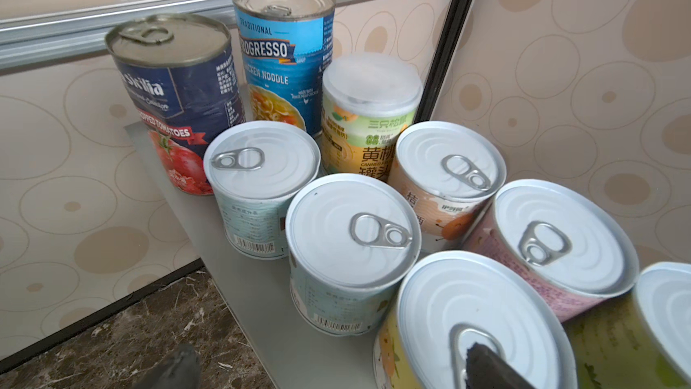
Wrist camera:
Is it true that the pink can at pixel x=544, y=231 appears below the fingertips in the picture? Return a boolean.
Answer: False
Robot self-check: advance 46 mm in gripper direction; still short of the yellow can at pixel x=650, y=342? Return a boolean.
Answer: False
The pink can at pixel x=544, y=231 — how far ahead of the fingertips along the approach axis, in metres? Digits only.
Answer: 0.071
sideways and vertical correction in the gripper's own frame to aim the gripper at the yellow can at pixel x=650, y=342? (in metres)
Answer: right: 0.145 and down: 0.020
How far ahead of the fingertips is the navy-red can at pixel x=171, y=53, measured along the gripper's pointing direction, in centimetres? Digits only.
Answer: 13.0
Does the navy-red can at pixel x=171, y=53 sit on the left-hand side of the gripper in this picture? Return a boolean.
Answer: True
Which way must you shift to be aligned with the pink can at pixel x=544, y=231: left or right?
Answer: right
